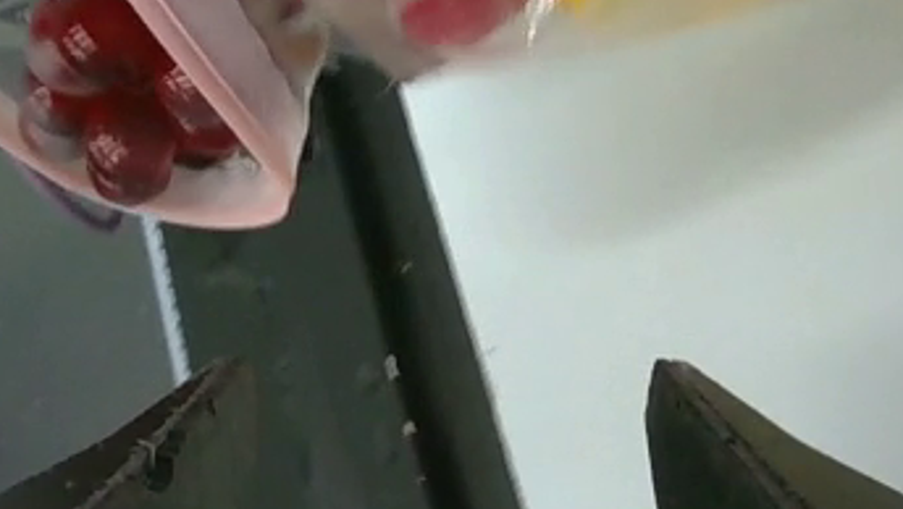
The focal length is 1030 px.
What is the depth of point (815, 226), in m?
0.350
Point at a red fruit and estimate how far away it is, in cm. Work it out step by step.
Position in the image: (129, 137)
Edges: (85, 149), (174, 149)
Apparent size = 174 − 85 = 89 px
Physical size ≈ 2.0 cm
Distance = focal length × physical size ÷ apparent size = 1030 × 2.0 ÷ 89 = 23.1 cm
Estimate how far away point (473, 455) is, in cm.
42.5
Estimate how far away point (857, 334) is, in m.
0.340
